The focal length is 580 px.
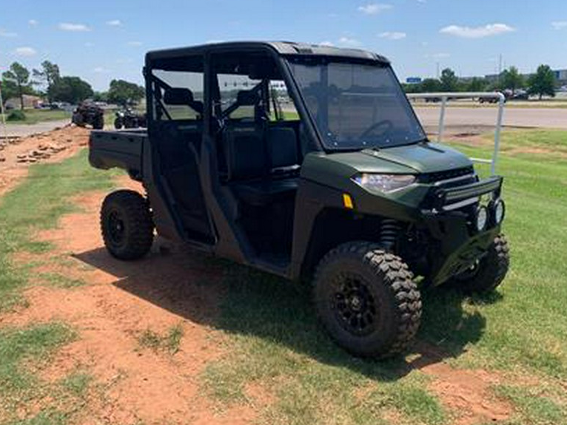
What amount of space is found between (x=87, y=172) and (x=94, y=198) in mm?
3367

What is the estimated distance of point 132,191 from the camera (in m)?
6.12

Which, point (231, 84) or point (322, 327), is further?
point (231, 84)

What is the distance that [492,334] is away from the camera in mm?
4213

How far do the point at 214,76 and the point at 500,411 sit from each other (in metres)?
3.23

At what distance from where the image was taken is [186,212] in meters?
5.28

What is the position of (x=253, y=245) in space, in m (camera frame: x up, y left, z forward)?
(-0.26, 0.24, 4.67)

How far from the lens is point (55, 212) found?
8.45 metres

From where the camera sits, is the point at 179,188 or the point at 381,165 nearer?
the point at 381,165

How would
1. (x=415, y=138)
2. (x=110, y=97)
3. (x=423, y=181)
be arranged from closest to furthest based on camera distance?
(x=423, y=181) < (x=415, y=138) < (x=110, y=97)

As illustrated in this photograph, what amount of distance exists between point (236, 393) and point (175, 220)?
2231 millimetres

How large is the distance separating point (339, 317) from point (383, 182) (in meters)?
0.98

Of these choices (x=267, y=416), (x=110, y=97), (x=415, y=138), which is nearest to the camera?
(x=267, y=416)

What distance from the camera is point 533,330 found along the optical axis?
14.0ft

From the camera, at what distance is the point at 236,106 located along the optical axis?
4963 mm

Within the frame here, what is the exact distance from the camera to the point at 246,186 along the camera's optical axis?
4660 mm

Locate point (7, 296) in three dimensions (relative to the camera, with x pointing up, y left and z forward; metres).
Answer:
(-0.71, 2.34, 4.97)

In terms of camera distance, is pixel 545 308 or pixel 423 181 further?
pixel 545 308

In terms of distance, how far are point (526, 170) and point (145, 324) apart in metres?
11.1

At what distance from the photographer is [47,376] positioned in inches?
144

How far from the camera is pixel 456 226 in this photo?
3747mm

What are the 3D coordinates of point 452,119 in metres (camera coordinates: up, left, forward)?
(5.19, -9.41, 31.93)

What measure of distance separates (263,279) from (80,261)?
209cm
